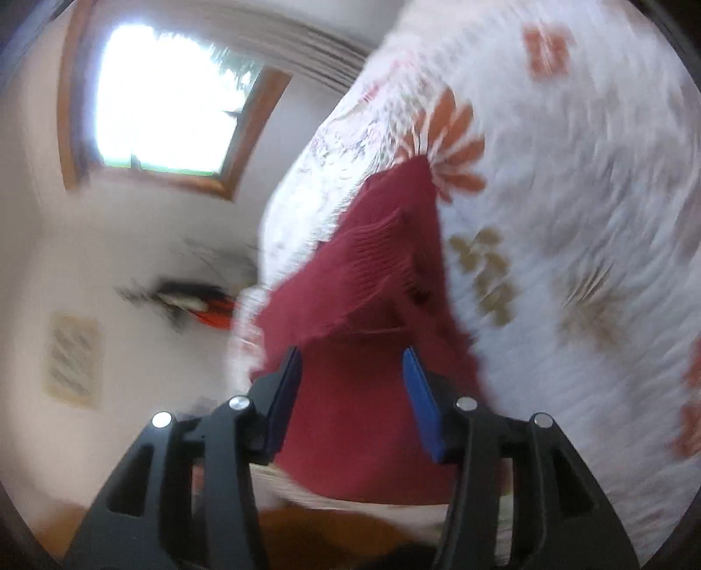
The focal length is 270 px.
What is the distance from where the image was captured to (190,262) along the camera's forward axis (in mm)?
2641

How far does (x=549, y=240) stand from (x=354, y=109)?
0.872 metres

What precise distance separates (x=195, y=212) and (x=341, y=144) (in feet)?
7.002

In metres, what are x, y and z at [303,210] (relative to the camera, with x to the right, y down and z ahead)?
(-0.196, -0.314, 1.036)

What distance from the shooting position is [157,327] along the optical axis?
209.0 cm

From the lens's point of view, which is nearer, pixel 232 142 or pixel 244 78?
pixel 244 78

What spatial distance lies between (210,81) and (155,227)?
1.684 metres

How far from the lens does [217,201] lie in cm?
224.5

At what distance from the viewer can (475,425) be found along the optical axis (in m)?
0.065

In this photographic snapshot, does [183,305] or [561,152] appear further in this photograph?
[183,305]

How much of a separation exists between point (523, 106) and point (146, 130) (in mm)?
2619

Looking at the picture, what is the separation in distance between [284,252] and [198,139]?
1.599m

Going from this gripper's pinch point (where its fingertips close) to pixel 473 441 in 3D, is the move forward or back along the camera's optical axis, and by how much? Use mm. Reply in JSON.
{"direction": "back", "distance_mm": 70}

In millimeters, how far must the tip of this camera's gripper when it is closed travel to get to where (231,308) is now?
2714

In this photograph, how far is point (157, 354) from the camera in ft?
6.559

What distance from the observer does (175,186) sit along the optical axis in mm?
1945

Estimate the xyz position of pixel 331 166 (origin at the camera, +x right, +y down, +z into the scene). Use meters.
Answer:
(-0.075, -0.429, 0.882)

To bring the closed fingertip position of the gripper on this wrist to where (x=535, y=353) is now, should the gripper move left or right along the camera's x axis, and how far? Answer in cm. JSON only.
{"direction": "right", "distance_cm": 14.6}

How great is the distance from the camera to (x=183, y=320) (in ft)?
7.592

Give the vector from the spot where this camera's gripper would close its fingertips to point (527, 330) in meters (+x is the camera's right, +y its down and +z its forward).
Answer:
(0.144, -0.002, 0.058)

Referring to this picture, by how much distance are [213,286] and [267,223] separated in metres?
1.198

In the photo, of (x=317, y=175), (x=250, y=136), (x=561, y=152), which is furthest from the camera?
(x=250, y=136)

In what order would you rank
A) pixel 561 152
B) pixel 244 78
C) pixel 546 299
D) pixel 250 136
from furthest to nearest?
1. pixel 250 136
2. pixel 244 78
3. pixel 546 299
4. pixel 561 152

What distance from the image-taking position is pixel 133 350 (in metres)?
1.833

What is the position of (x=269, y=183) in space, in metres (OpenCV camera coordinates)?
(-0.719, -0.906, 2.135)

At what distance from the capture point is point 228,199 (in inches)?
88.86

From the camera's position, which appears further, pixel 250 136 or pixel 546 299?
pixel 250 136
